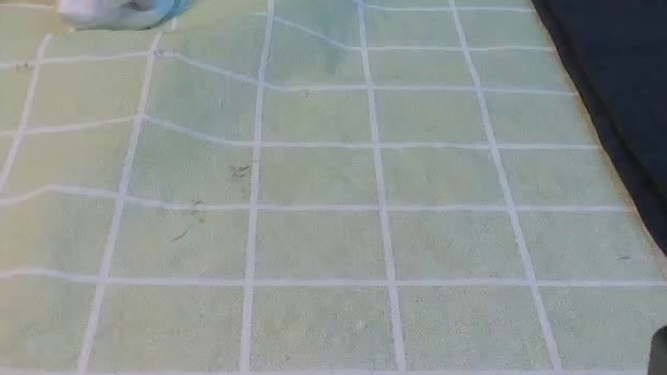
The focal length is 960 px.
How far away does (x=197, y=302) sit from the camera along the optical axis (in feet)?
0.937

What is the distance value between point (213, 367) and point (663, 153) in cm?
19.6

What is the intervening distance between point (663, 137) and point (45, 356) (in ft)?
0.790

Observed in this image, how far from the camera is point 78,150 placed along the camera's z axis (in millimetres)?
327

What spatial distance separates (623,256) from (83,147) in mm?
182

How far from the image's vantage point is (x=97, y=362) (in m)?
0.266

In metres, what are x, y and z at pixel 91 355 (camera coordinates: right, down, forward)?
(-0.066, 0.046, 0.268)

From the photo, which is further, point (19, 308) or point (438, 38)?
point (438, 38)

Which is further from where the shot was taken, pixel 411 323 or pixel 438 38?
pixel 438 38

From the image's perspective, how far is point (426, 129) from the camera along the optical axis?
0.360 metres

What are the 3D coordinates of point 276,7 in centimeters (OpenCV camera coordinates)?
(-2.3, -7.4, 39.2)

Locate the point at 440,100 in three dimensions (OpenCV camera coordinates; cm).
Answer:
(4.2, -3.4, 37.6)

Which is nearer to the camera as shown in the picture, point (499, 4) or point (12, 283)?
point (12, 283)

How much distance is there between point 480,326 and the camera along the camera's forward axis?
28.2 centimetres

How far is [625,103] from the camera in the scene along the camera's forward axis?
39.1 centimetres

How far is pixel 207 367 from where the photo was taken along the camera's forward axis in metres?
0.268

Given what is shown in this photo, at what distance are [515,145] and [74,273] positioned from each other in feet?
0.537

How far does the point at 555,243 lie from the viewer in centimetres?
31.2

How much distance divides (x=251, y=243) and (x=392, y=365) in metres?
0.064

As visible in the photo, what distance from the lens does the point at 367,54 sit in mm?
397

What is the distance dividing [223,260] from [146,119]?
2.57 inches
